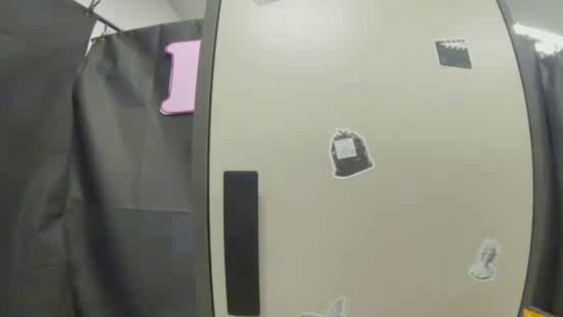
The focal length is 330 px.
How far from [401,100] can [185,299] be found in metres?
0.882

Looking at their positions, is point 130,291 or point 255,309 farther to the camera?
point 130,291

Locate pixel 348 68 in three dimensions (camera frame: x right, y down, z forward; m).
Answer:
(0.082, -0.128, 0.384)

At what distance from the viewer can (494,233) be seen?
1.142 feet

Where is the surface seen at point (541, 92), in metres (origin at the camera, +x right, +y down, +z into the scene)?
(0.964, -0.306, 0.909)

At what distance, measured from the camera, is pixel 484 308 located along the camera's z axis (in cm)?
33.2

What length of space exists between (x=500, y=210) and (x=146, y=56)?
56.62 inches

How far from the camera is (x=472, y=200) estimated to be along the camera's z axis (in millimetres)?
357

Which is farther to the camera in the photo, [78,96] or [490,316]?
[78,96]

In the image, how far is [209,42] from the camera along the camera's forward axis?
0.388m

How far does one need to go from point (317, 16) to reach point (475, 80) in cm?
23.7

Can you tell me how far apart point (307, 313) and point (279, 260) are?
0.266 ft

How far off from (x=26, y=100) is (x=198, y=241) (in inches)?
38.25

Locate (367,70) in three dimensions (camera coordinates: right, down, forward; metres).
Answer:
(0.106, -0.126, 0.384)

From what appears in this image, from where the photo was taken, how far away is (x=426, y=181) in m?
0.361

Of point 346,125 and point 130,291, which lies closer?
point 346,125

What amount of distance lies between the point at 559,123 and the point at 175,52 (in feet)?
5.230

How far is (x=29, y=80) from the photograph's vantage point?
0.847 meters

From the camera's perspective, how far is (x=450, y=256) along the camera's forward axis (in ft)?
1.134

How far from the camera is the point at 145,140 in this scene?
44.07 inches

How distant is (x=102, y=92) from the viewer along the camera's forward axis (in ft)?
3.820
